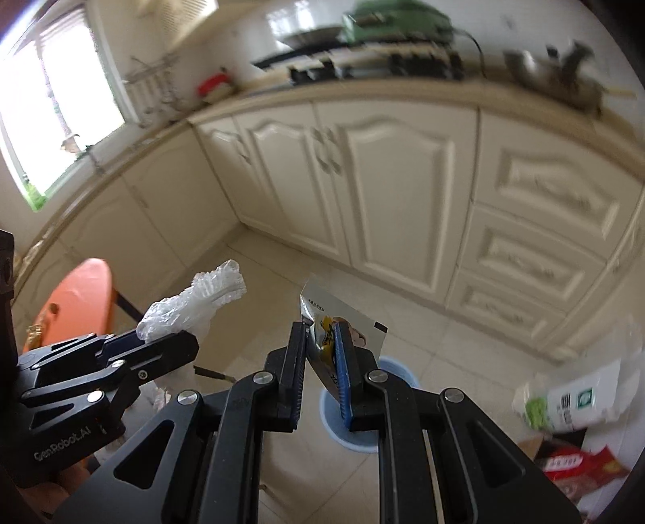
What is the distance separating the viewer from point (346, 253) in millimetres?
962

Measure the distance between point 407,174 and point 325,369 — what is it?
1.786 feet

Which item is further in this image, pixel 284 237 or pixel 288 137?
pixel 284 237

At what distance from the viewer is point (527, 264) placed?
44.4 centimetres

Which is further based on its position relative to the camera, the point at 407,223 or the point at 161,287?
the point at 161,287

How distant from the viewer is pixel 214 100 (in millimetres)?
1251

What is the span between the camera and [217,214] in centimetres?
128.5

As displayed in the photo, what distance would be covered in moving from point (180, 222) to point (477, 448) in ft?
4.415

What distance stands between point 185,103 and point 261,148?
1.049 meters

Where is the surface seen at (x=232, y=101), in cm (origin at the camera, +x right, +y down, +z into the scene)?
(-32.1, -61.9, 75.8)

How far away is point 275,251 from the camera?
1.286 meters

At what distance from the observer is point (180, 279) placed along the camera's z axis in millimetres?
1238

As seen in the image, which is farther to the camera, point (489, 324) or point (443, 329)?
point (443, 329)

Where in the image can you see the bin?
(363, 441)

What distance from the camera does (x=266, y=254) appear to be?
1.288 m

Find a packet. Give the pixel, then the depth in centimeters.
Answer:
(366,327), 13.5 centimeters

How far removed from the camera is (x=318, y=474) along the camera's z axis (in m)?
0.577

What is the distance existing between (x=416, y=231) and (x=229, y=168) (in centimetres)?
86.7

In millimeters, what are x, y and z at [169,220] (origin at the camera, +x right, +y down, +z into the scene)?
(-740, -220, 1078)
